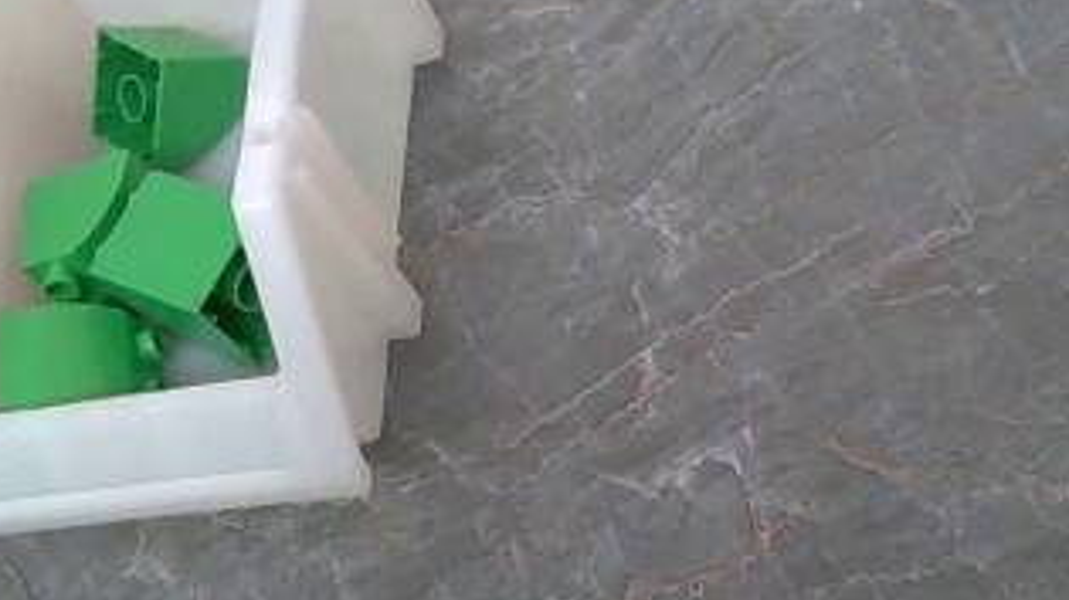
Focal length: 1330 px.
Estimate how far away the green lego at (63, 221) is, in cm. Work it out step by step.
Real size ≈ 3.6 cm
Edges: (35, 278), (96, 157)
Apparent size = √((96 − 35)² + (278 − 157)²) = 136 px
Depth = focal length × real size ÷ apparent size = 1330 × 3.6 ÷ 136 = 35.2 cm
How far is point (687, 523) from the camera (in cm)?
28.9
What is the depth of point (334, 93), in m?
0.30
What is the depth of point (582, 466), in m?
0.30
